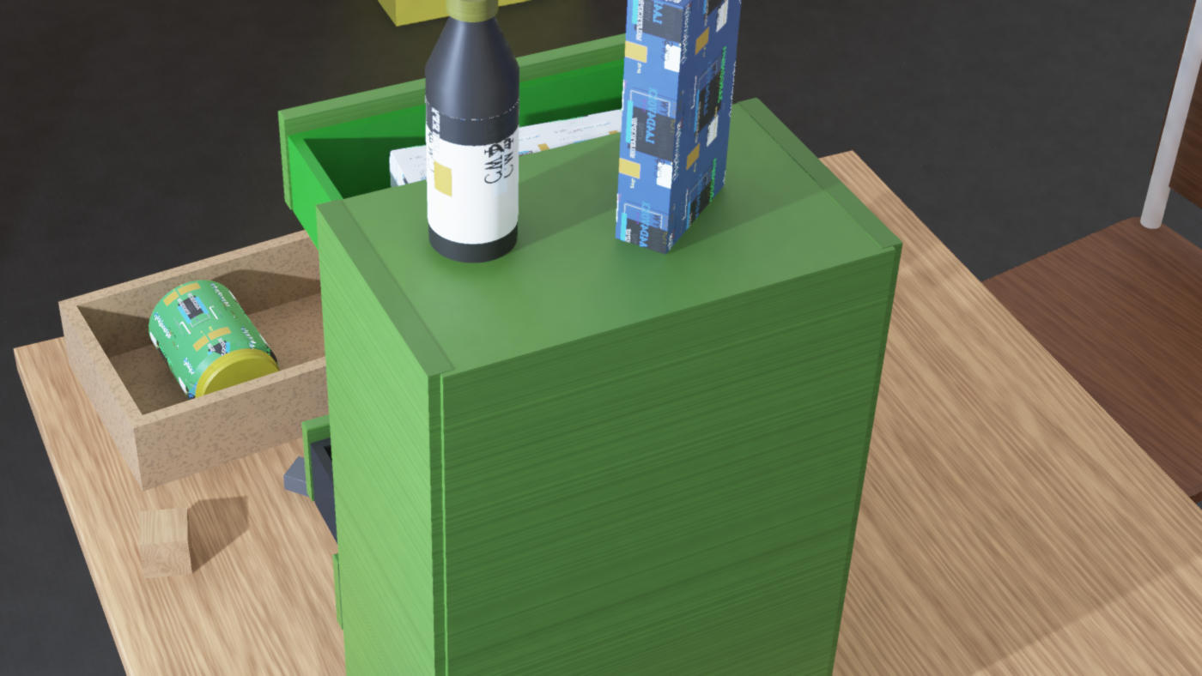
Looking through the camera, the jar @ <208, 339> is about 1.81 m away.
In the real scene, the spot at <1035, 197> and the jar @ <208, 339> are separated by 2.15 m, point to point.
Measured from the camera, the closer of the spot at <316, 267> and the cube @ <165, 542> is the cube @ <165, 542>.
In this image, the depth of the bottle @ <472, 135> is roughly 1.17 m.
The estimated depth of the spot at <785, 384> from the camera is 1.29 m.
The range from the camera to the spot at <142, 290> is 1.89 m.
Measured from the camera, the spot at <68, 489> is 1.77 m away.
